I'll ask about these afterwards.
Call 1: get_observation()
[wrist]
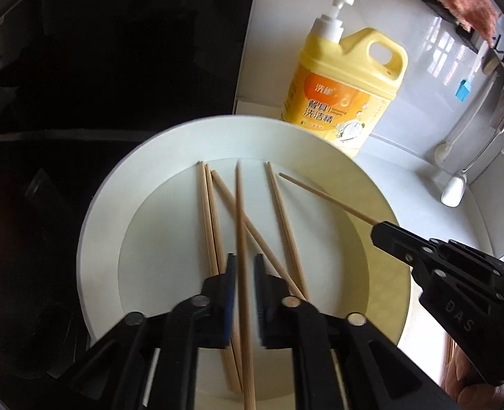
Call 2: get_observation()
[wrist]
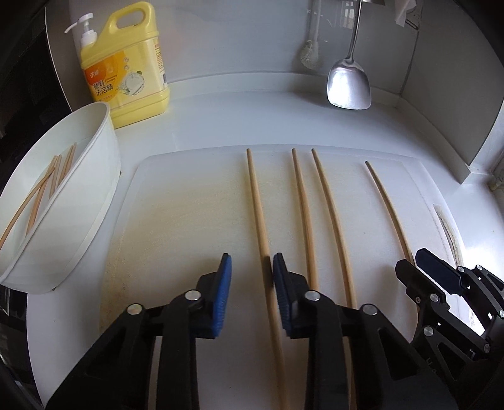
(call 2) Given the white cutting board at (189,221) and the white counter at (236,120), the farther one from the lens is the white counter.
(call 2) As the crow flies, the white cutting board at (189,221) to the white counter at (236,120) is 174 mm.
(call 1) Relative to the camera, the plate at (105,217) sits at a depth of 146 mm.
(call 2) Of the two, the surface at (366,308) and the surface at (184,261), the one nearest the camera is the surface at (366,308).
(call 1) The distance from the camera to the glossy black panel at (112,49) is 166 mm.
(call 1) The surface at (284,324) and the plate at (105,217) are 155 mm apart.
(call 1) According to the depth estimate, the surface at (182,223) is 198 mm from the camera.
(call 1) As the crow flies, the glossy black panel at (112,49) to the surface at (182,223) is 231 mm.
